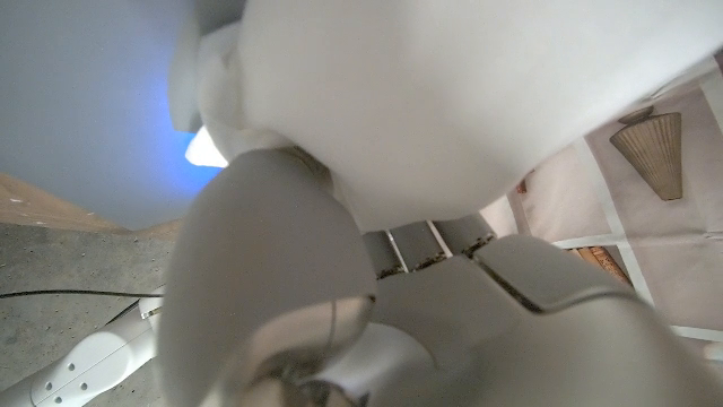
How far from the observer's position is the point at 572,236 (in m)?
0.514
